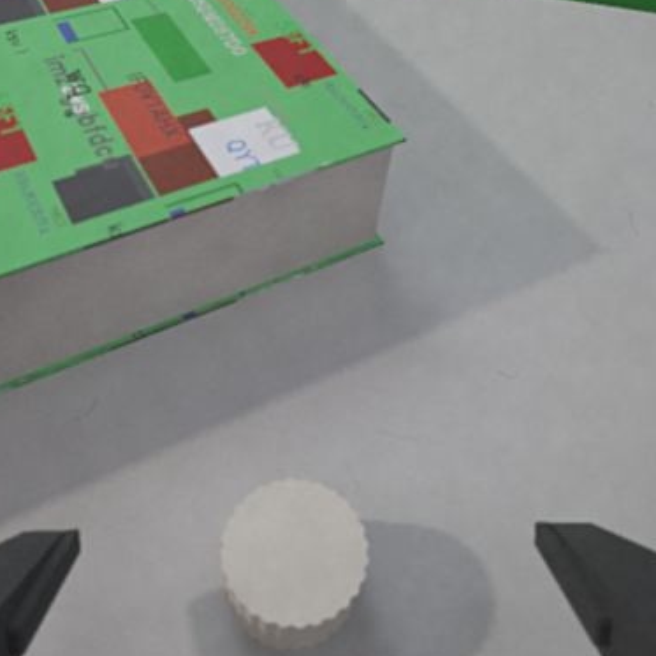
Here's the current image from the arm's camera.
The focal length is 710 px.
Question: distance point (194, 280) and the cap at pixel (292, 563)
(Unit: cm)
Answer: 6.5 cm

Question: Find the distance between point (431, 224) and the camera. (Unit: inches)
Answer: 7.3 in

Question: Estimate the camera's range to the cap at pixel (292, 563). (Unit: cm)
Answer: 11.6 cm

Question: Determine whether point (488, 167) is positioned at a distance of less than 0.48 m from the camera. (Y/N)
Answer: Y

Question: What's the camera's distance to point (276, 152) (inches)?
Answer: 5.7 in

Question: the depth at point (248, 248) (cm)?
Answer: 15.5 cm

